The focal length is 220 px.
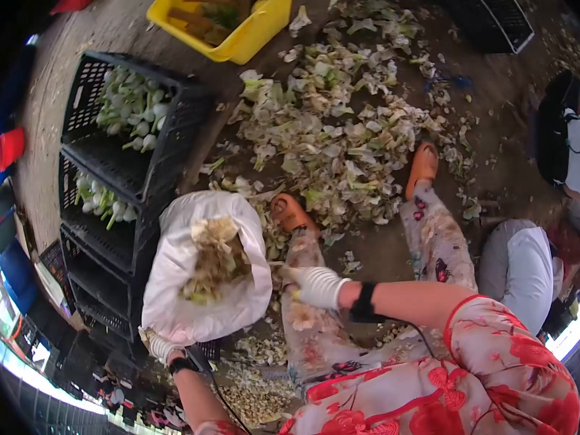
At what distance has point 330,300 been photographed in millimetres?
351

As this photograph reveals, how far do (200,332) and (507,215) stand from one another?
1.611 m

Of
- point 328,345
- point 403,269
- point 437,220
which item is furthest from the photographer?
point 403,269

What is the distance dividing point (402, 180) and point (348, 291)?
60.6 centimetres

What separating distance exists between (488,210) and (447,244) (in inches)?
30.76

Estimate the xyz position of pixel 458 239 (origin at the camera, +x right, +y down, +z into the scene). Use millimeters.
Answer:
(423, 50, 444)

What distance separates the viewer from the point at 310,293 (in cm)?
37.3

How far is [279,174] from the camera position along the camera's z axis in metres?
0.771

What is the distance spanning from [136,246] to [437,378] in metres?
0.715

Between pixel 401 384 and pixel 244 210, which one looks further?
pixel 244 210

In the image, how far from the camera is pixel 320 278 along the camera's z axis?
0.378 meters

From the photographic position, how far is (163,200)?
2.077 ft

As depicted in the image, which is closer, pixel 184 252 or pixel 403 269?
pixel 184 252

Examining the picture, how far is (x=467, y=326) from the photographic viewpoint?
0.170m

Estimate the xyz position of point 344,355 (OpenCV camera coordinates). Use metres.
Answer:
(0.111, 0.296, 0.402)

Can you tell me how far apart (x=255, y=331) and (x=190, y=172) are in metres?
1.032

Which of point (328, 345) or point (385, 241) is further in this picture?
point (385, 241)

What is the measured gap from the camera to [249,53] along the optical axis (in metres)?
0.444

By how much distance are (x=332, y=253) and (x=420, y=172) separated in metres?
0.513

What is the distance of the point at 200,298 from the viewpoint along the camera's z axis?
0.652m

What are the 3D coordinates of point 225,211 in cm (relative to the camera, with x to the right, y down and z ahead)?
(-18.8, -2.0, 63.7)

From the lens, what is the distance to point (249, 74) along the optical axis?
1.704ft

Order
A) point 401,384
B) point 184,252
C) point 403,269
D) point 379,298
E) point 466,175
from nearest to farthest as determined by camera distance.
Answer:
point 401,384 → point 379,298 → point 184,252 → point 466,175 → point 403,269
